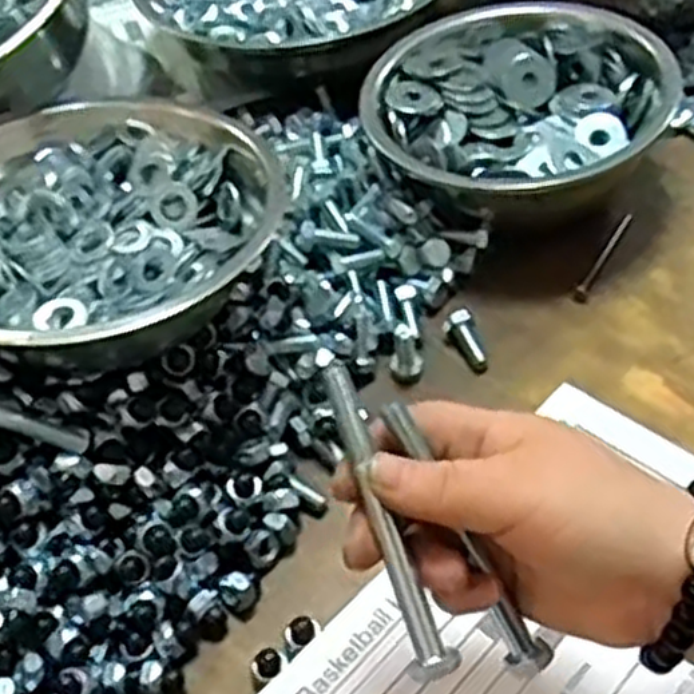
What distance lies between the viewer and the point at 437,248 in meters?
0.55

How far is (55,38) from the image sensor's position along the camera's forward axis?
1.871ft

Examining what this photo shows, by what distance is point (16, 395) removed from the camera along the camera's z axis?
0.43 m

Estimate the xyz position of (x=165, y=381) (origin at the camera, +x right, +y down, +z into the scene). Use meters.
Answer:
(-0.086, 0.017, 0.465)

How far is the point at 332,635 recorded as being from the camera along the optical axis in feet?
1.34

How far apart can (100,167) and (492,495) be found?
0.30 meters

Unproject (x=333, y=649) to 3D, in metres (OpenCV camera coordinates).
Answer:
(-0.006, 0.127, 0.403)

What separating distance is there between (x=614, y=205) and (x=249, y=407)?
10.30 inches

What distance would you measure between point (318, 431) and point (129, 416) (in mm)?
91

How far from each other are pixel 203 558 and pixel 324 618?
0.06 metres

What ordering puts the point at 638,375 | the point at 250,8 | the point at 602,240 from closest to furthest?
1. the point at 638,375
2. the point at 602,240
3. the point at 250,8

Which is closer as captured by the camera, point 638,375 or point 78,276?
point 78,276

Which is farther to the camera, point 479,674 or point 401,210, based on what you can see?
point 401,210

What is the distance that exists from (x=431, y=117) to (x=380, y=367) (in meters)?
0.16

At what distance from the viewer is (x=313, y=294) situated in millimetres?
524

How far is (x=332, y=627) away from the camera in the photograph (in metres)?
0.41

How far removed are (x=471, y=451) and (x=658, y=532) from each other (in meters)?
0.06

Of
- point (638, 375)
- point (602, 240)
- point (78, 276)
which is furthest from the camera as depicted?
point (602, 240)

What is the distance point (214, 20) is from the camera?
2.177 ft

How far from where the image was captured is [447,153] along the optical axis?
547 mm

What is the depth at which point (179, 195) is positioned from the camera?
48.6 centimetres

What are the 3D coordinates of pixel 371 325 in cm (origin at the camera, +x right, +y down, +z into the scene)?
(1.3, -1.1, 52.3)

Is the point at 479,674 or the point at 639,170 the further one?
the point at 639,170
